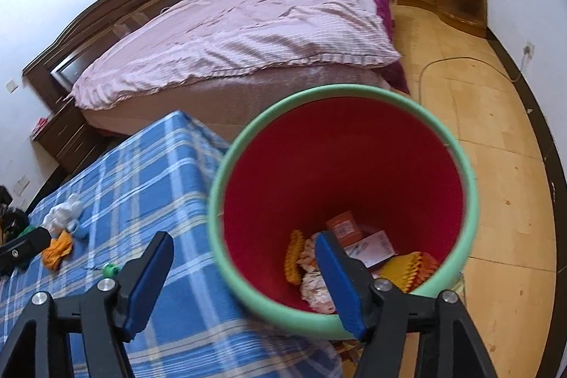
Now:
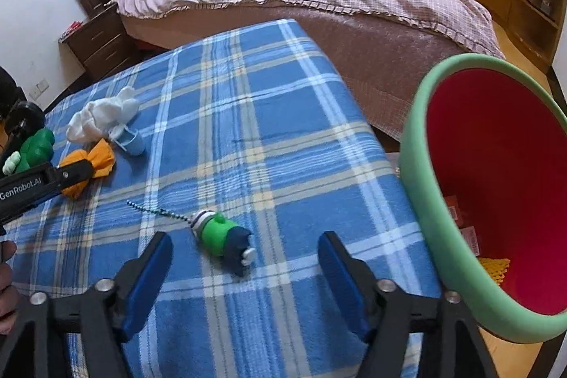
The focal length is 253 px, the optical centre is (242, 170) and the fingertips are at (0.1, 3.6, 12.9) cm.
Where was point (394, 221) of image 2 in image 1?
[196, 253]
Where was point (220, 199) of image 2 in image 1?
[119, 256]
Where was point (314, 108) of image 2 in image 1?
[168, 189]
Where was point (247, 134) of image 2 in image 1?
[133, 215]
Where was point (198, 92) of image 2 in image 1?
[114, 190]
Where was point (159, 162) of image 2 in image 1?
[94, 240]
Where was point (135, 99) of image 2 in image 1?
[79, 201]
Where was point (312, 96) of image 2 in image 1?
[169, 180]
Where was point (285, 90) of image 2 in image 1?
[156, 180]
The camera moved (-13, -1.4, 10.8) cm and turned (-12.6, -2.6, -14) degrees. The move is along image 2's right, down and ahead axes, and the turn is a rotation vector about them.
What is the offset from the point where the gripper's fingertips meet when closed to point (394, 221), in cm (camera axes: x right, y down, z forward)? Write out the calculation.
In image 1: (196, 253)
Lens distortion: too large to triangulate
Estimated depth ≈ 12.4 cm
Right of the camera ≈ 8.7 cm
Down from the camera ≈ 3.0 cm
Offset = (right, down, depth) - fingertips = (8.7, 3.0, 12.4) - (0.1, 3.6, 12.9) = (8.6, -0.6, -0.5) cm
Between the fingers? no
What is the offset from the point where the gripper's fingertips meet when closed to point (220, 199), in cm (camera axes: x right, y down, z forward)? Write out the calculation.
In image 1: (119, 256)
Lens distortion: too large to triangulate
Estimated depth ≈ 16.8 cm
Right of the camera = (x - centre x) · depth / focal length = (220 - 242) · 16.8 / 253 = -1.5 cm
Down from the camera = (y - centre y) · depth / focal length = (199 - 170) · 16.8 / 253 = 1.9 cm
Offset = (right, down, depth) - fingertips = (-1.5, 1.9, 16.8) - (0.1, 3.6, 12.9) = (-1.6, -1.7, 3.9) cm
Between the fingers? no
